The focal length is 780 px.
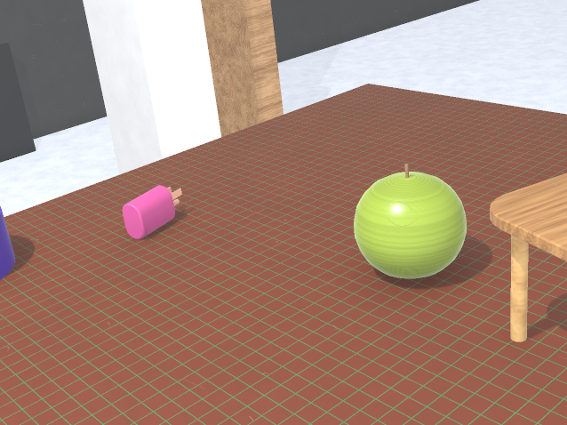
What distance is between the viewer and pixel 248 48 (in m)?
2.44

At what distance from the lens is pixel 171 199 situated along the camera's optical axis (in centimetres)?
71.7

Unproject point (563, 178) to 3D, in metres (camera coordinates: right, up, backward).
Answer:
(0.175, 0.021, -0.486)

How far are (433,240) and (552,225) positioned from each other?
12.0 cm

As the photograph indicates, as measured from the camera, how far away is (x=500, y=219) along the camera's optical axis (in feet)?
1.46

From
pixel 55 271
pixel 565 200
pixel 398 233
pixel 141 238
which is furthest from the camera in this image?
pixel 141 238

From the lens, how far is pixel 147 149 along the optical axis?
2.00 meters

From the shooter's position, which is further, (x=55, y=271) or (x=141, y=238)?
(x=141, y=238)

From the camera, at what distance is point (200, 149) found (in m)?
0.92

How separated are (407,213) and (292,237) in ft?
0.50

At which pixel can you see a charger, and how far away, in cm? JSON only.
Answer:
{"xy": [150, 211], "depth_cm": 69.5}

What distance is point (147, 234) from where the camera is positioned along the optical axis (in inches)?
27.62

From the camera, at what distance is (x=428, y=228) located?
0.54 m

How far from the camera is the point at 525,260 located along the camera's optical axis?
1.540ft

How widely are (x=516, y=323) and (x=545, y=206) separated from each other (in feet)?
0.27

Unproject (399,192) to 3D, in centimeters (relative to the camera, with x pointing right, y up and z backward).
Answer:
(8.2, 1.4, -54.8)

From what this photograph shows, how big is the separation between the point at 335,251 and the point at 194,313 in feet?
0.44

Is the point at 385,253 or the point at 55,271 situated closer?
the point at 385,253
